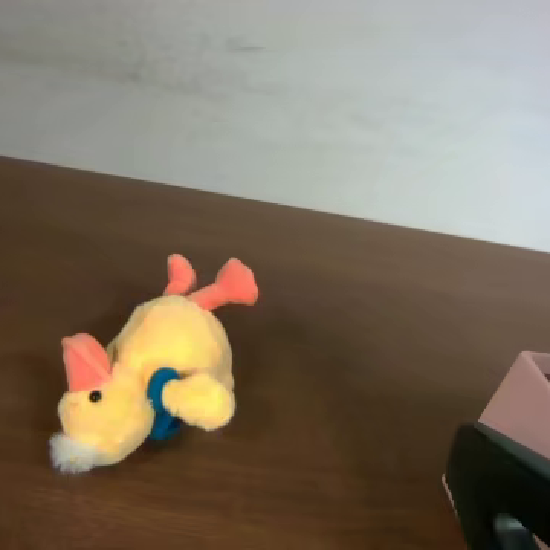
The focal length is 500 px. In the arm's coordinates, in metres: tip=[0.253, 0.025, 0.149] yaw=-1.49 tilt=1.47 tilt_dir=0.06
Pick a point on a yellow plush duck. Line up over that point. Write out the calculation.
Yellow plush duck: at (153, 382)
Spot straight below the gripper: below the picture
Gap right in the picture ≈ -0.017 m
Gap up in the picture ≈ 0.135 m
Picture right, in the arm's axes = (cos(yaw), sin(yaw)) = (cos(-1.49), sin(-1.49)) = (0.081, -0.997)
Picture up, in the arm's axes = (-sin(yaw), cos(yaw)) = (0.997, 0.081)
Move = gap right × picture right + gap up × picture up = -0.017 × (0.081, -0.997) + 0.135 × (0.997, 0.081) = (0.133, 0.028) m
New position = tip + move = (0.253, 0.025) + (0.133, 0.028) = (0.386, 0.053) m
Distance to move = √(0.133² + 0.028²) = 0.136 m
Lined up before the move (within 0.02 m)? 0.136 ≥ 0.02, so no
